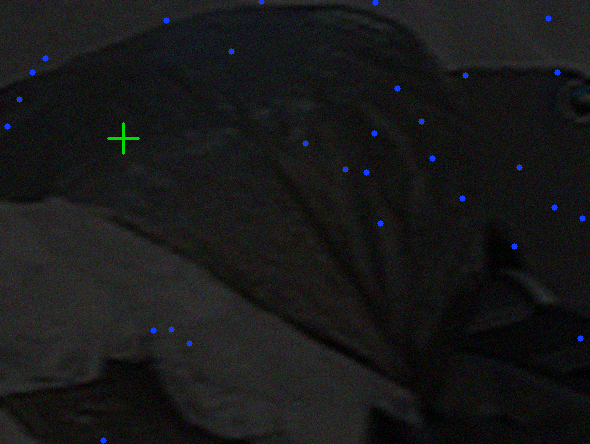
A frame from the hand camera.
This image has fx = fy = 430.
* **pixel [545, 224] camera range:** 0.533 m
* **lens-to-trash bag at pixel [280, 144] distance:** 0.153 m
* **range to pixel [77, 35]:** 0.721 m
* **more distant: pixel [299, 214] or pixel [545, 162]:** Pixel [545, 162]
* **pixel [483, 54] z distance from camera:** 0.871 m
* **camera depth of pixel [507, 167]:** 0.528 m
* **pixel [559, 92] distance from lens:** 0.548 m
